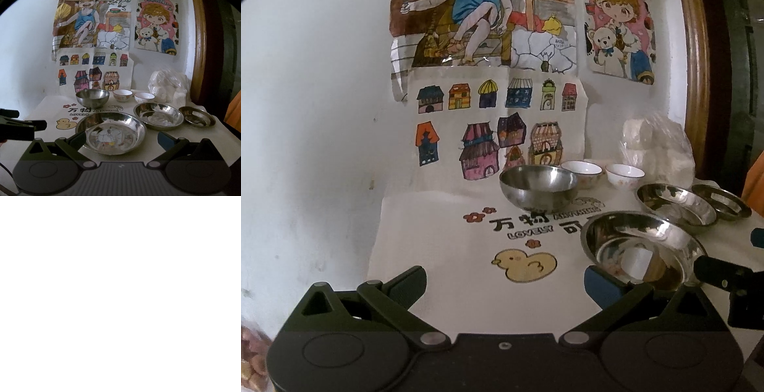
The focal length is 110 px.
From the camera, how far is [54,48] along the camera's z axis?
0.406m

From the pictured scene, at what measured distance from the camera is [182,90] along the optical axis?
418 millimetres

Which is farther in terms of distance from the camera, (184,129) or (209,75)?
(209,75)

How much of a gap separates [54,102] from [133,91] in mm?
371

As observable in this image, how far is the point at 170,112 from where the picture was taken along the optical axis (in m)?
0.364

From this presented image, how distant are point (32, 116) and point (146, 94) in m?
0.476

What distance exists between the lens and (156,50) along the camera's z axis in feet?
1.653

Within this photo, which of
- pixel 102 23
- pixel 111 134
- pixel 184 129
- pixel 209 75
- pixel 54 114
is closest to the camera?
pixel 111 134

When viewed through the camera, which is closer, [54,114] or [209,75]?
[54,114]

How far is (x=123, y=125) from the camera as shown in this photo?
291mm

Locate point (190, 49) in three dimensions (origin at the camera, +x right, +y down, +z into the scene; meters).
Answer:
(0.401, -0.322, 0.507)

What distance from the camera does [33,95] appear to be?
46.7 cm

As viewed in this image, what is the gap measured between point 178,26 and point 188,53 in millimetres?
169

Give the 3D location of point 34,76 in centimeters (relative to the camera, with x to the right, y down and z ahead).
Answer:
(-44.9, -14.4, 43.4)

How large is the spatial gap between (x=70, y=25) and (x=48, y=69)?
0.234 m

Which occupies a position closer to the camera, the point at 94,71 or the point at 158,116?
the point at 158,116

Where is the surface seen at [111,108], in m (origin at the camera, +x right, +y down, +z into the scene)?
(-0.039, 0.013, 0.416)

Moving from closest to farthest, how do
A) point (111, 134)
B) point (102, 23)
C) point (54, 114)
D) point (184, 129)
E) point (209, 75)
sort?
point (111, 134)
point (184, 129)
point (54, 114)
point (102, 23)
point (209, 75)

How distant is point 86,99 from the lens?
34.5 centimetres

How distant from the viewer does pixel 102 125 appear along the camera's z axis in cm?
28.8

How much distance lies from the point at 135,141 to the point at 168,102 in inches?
13.05

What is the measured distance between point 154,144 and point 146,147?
0.92 inches

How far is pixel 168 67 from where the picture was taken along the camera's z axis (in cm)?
54.9
